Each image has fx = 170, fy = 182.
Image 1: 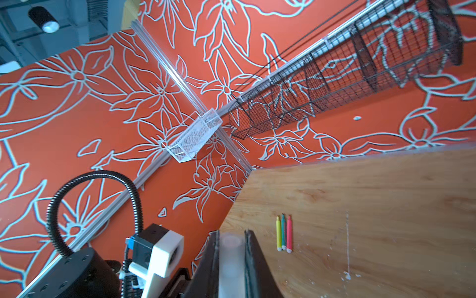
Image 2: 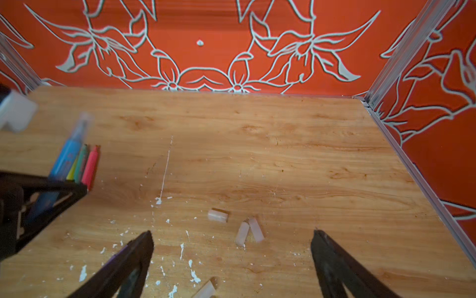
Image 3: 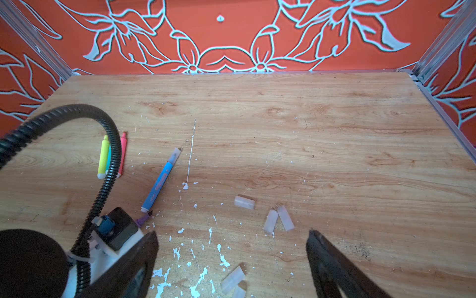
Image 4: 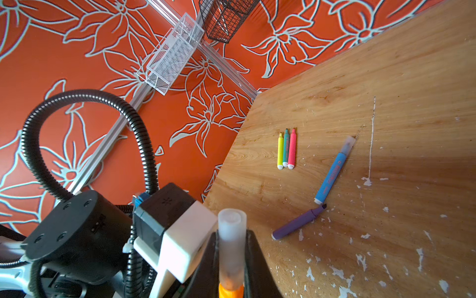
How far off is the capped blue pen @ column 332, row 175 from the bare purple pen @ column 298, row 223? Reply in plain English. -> Approximately 103 mm.
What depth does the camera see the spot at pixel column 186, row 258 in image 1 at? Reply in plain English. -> About 751 mm.
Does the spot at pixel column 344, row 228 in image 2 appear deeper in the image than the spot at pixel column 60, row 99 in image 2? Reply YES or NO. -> NO
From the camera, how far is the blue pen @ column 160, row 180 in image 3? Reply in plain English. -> I'd estimate 336 mm.
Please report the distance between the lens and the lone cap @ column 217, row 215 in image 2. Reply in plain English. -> Somewhere near 305 mm.
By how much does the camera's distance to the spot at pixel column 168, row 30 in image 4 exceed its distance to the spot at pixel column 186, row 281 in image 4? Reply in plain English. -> By about 576 mm.
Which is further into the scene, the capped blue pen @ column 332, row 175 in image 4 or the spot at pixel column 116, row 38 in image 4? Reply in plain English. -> The spot at pixel column 116, row 38 in image 4 lies farther out.
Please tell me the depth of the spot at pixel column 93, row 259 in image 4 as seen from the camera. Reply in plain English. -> Roughly 143 mm from the viewpoint.
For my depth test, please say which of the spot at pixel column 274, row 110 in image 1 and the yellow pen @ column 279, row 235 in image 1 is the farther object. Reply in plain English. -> That's the spot at pixel column 274, row 110 in image 1.
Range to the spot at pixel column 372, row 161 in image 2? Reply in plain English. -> The camera is 394 mm from the spot at pixel column 372, row 161 in image 2.
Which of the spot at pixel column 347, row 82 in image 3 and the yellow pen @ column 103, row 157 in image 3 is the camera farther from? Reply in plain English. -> The spot at pixel column 347, row 82 in image 3.
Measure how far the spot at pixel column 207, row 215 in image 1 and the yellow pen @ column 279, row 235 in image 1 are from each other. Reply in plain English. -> Approximately 412 mm.
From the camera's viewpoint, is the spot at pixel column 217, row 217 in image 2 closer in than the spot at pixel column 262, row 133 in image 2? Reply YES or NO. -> YES
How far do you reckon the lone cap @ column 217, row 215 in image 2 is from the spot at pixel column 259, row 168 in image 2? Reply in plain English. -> Estimated: 134 mm.
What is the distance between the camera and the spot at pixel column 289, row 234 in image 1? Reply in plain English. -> 543 mm or so.
